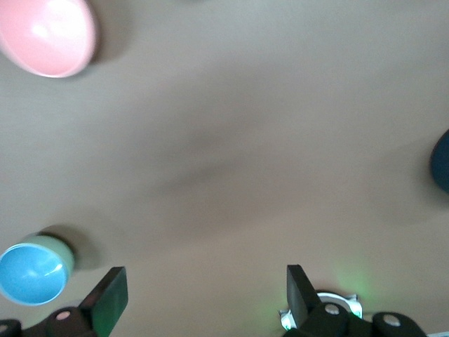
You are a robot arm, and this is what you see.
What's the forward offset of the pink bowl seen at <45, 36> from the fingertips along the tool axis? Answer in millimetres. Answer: Still 262 millimetres.
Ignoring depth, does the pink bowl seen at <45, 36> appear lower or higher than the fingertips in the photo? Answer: The pink bowl seen at <45, 36> is higher in the photo.
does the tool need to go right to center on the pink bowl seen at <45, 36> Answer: no
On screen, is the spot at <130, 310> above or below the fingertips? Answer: The spot at <130, 310> appears below the fingertips in the 2D image.
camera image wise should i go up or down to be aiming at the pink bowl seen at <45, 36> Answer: Up, in the camera frame.
